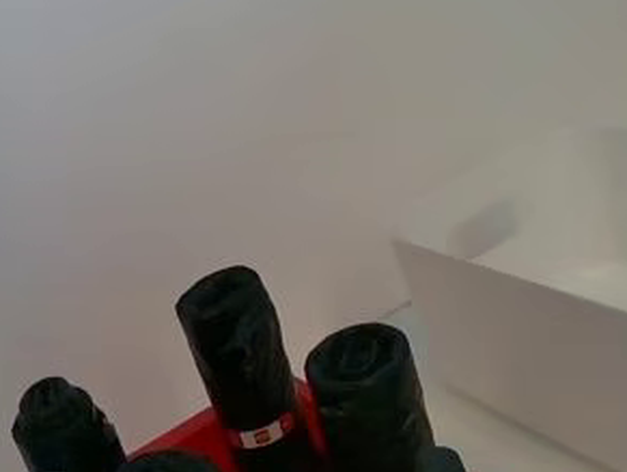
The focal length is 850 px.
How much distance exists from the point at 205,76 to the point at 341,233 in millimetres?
166

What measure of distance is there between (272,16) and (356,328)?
0.951ft

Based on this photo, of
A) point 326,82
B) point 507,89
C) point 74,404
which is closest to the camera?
point 74,404

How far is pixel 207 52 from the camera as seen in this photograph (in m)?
0.550

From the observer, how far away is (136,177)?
21.20 inches

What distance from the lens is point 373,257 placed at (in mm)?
670

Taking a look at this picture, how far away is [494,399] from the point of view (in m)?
0.538

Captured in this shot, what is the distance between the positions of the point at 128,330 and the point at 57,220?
92 mm

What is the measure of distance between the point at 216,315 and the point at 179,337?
0.646 ft

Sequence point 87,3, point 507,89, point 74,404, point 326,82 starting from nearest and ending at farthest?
1. point 74,404
2. point 87,3
3. point 326,82
4. point 507,89

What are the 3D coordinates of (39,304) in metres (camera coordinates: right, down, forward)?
(-0.171, 0.043, 0.516)

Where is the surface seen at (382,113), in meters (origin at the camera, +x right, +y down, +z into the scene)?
(0.050, -0.092, 0.647)

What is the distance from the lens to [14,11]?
47.1cm

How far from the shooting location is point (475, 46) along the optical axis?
688 millimetres

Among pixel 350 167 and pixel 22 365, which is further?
pixel 350 167

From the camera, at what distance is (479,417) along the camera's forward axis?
55.2 cm

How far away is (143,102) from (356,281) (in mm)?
228

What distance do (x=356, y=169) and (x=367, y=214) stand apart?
0.038 metres

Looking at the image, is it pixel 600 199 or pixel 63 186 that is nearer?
pixel 63 186

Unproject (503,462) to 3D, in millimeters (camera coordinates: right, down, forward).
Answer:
(107, 130, 509)

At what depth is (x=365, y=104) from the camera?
635 mm

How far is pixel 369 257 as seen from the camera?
26.32 inches

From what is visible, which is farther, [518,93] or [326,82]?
[518,93]
